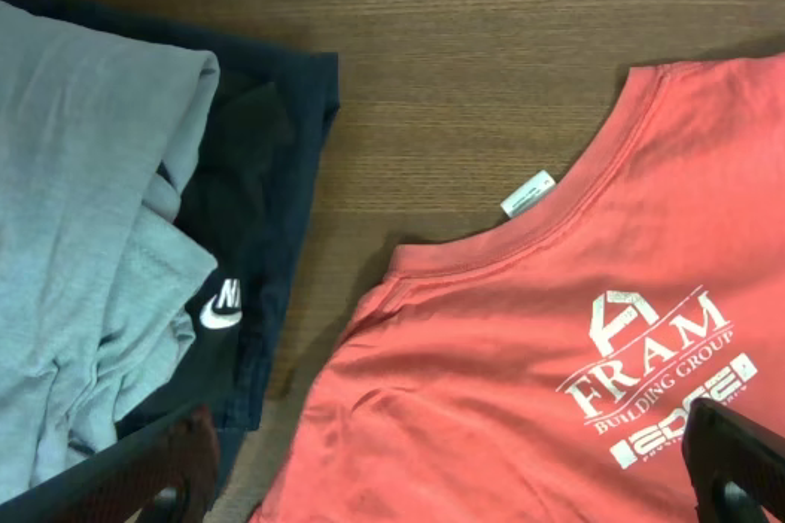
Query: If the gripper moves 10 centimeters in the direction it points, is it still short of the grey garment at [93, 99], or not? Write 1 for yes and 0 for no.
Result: 1
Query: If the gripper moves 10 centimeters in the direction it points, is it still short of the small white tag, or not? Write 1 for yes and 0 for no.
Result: 1
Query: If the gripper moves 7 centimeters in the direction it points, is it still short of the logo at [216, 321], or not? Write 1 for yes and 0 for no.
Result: 1
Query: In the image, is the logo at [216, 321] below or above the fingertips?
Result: Above
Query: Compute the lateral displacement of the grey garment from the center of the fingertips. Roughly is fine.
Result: Left: 15 centimeters
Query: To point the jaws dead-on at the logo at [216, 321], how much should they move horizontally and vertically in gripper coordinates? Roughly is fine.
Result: Left: 12 centimeters, down: 6 centimeters
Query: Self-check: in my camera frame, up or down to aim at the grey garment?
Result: Up
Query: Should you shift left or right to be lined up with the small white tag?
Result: Right
